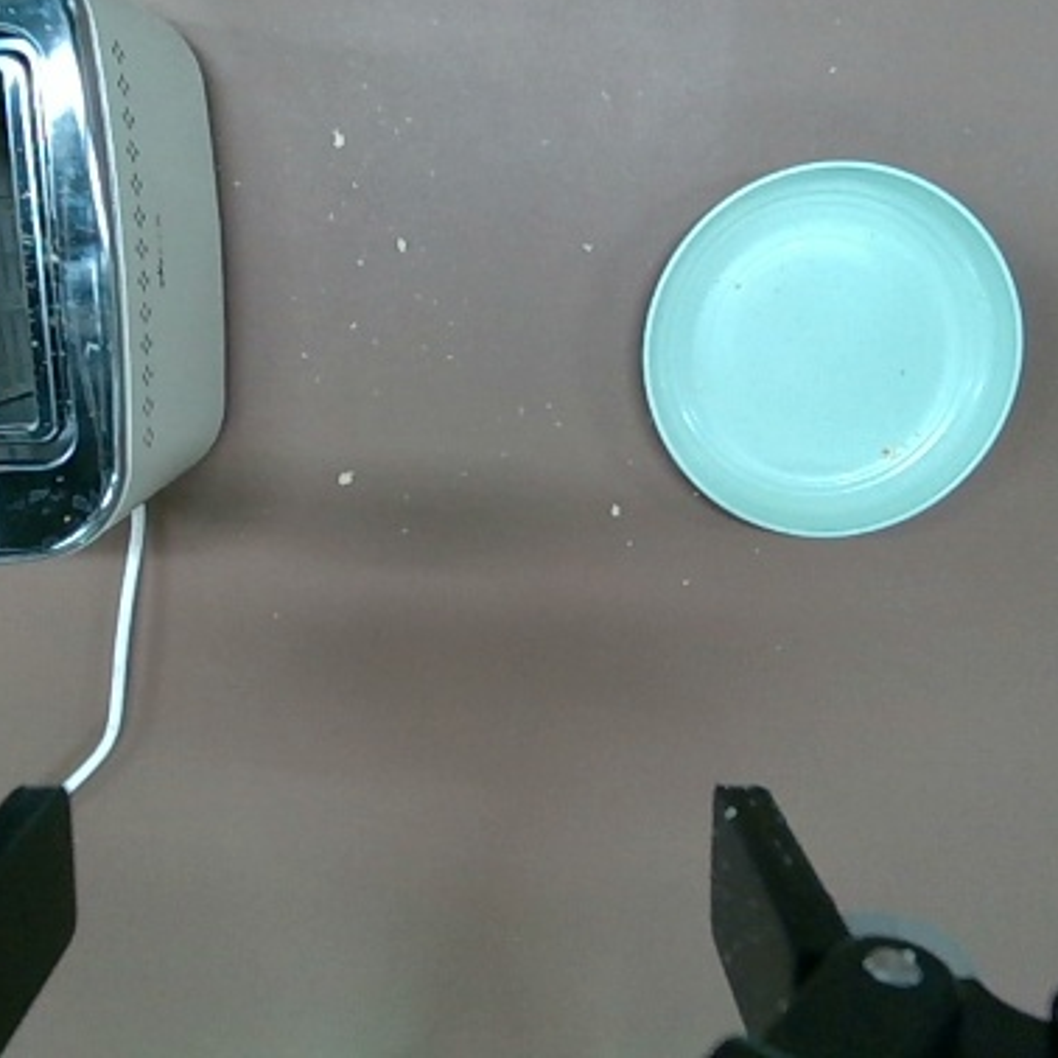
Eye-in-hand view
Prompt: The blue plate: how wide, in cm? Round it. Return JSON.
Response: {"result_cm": 20}

